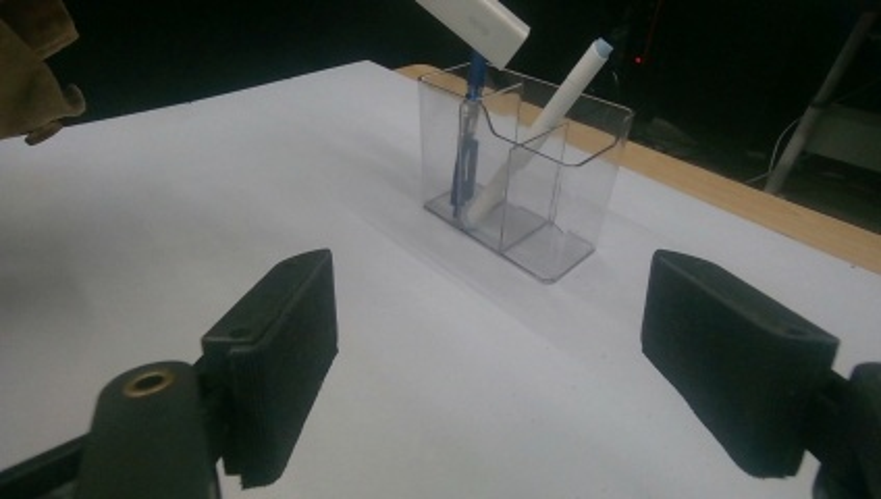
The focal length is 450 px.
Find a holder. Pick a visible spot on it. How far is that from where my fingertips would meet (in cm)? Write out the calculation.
Where the fingertips would meet: pixel (476, 275), depth ≈ 11.2 cm
Holder: pixel (516, 190), depth ≈ 27.4 cm
Forward = object depth − fingertip depth = 27.4 − 11.2 = 16.2 cm
Right of the fingertips ≈ 3.7 cm
Down from the fingertips ≈ -4.2 cm
Distance = √(forward² + right² + down²) = √(16.2² + 3.7² + (-4.2)²) = 17.1 cm
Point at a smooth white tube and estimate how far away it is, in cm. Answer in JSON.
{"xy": [595, 57], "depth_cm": 25.9}
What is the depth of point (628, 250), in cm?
32.2
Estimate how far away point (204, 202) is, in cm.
36.2
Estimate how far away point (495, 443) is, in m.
0.208
